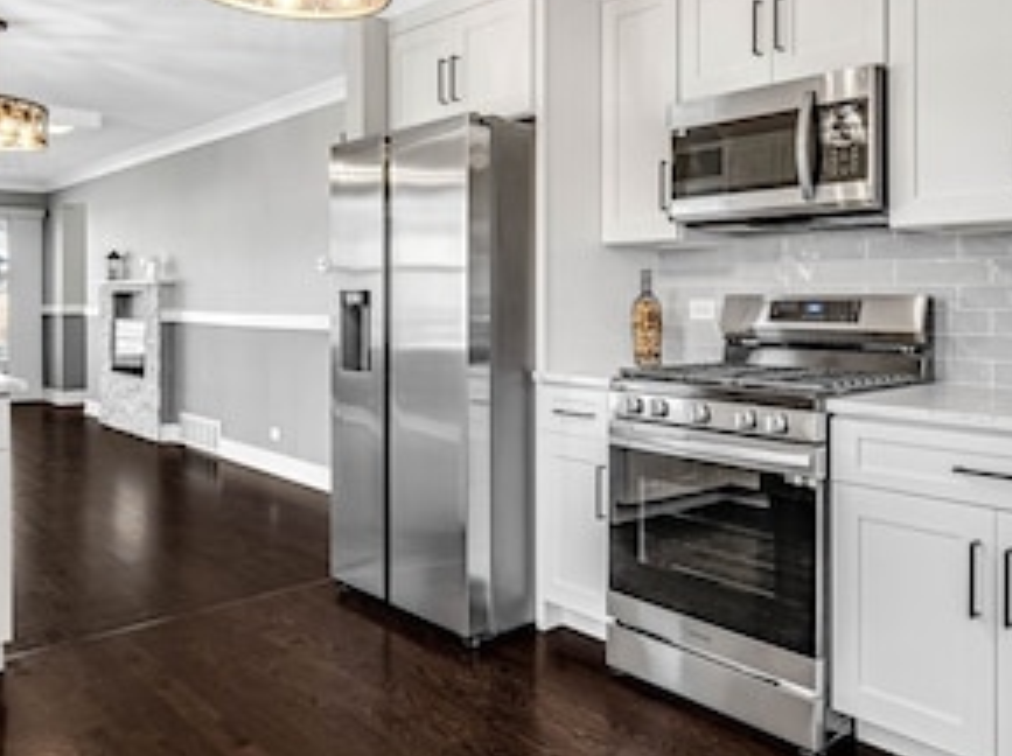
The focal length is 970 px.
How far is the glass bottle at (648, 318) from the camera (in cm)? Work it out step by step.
Opposite edges: (647, 268), (647, 368)
True span ~ 38.6 cm
Apparent span = 368 - 268 = 100 px
Distance = focal length * true span / apparent span = 970 * 38.6 / 100 = 374.4 cm
